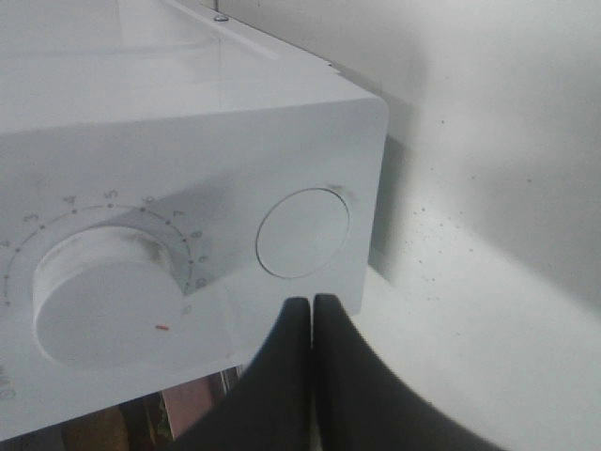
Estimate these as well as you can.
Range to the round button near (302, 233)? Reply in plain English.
It's about 158 millimetres away.
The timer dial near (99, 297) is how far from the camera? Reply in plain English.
It's about 117 millimetres away.
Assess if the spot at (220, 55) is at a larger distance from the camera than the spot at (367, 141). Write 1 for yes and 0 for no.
1
